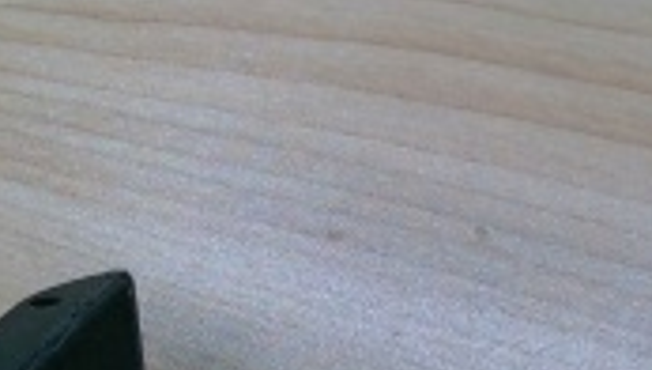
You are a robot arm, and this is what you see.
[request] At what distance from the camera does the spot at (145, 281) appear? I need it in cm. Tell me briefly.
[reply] Close to 11.4 centimeters.
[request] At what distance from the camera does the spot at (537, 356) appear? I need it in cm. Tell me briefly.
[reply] Close to 10.2 centimeters.
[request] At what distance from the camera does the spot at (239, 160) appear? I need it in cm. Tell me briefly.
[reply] Close to 12.4 centimeters.
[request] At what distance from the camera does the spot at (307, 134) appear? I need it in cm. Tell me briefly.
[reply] Close to 12.5 centimeters.
